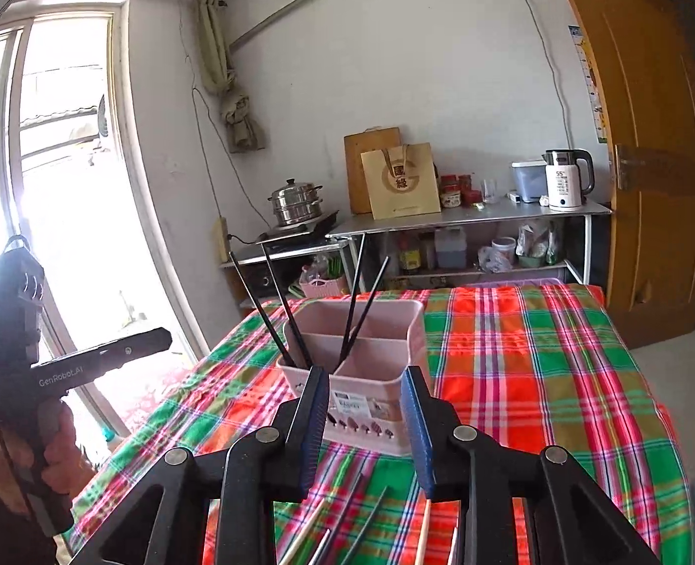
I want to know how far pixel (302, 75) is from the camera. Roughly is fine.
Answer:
1.46 m
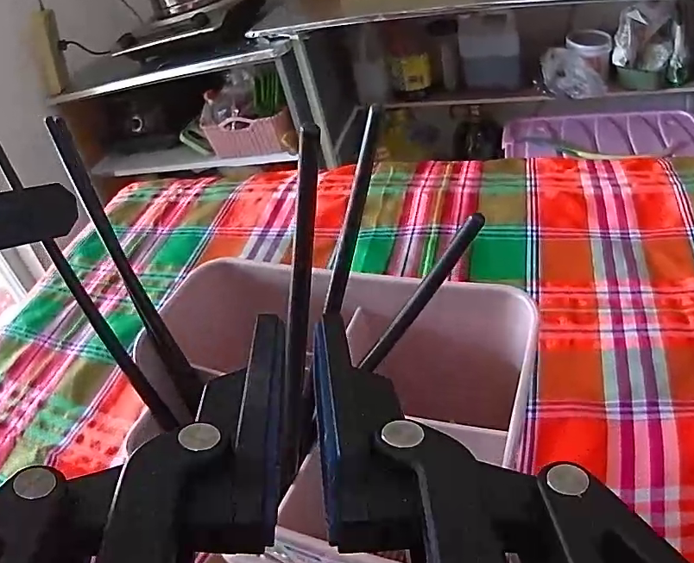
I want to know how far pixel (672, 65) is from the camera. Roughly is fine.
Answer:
1.11 m
